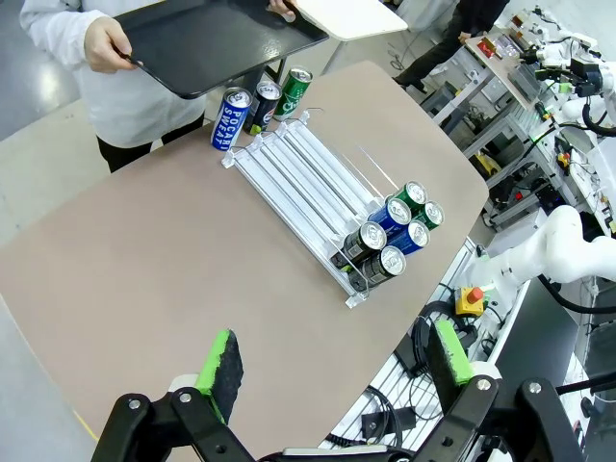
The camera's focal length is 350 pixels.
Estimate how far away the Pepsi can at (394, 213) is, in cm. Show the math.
Real size ≈ 6.0 cm
Endpoints: (382, 226), (405, 203)
Size in the image = √((405 - 382)² + (226 - 203)²) = 33 px
Distance from the camera = focal length × real size / size in the image = 350 × 6.0 / 33 = 63.6 cm
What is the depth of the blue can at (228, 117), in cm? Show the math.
Real size ≈ 4.8 cm
Endpoints: (218, 114), (243, 123)
Size in the image = √((243 - 218)² + (123 - 114)²) = 27 px
Distance from the camera = focal length × real size / size in the image = 350 × 4.8 / 27 = 62.2 cm
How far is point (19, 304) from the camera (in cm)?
40.8
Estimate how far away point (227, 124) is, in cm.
60.6
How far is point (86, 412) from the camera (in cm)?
39.8
